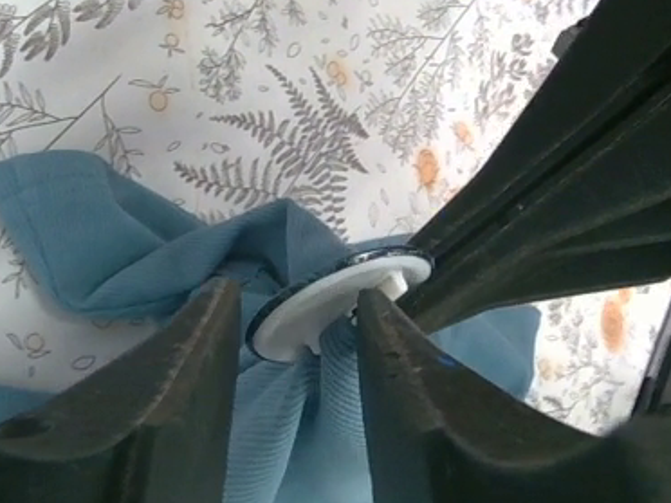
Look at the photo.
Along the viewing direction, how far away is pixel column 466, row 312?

6.6 inches.

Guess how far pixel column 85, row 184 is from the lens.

9.3 inches.

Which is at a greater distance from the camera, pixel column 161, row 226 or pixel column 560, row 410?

Pixel column 560, row 410.

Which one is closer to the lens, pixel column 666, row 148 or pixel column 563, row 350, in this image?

Pixel column 666, row 148.

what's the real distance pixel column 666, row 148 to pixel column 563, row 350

15.3 inches.

